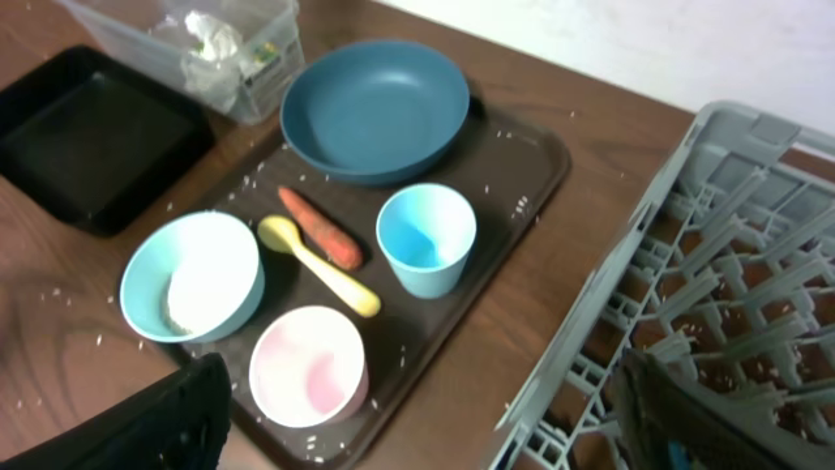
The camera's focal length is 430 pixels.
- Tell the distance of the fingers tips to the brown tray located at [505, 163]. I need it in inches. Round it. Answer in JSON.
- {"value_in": 15}
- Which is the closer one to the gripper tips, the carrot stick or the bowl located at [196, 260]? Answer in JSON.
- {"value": "carrot stick"}
